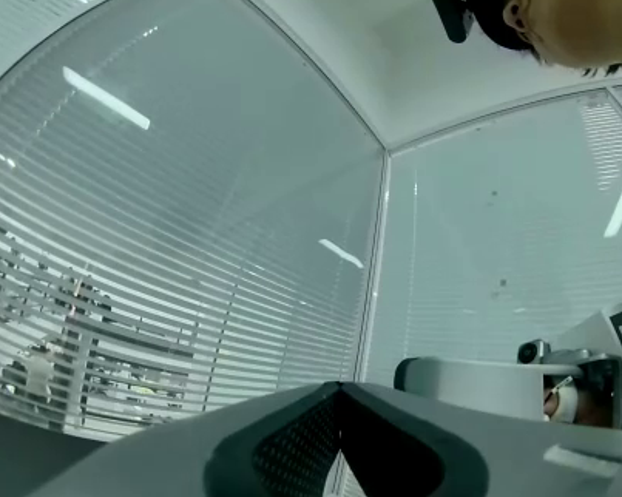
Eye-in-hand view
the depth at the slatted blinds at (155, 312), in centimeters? 41 cm
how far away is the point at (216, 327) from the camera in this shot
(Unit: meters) 0.50 m
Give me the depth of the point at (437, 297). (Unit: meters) 0.71 m
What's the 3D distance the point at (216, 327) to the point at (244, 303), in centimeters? 9 cm
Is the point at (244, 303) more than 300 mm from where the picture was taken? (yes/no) Yes
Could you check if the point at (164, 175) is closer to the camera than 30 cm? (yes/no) No
